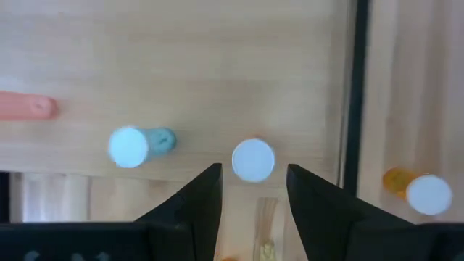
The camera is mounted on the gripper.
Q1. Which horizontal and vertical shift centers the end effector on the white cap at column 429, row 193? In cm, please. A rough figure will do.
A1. Right: 22cm; down: 10cm

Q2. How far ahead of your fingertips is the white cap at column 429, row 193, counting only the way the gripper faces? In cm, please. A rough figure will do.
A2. 14cm

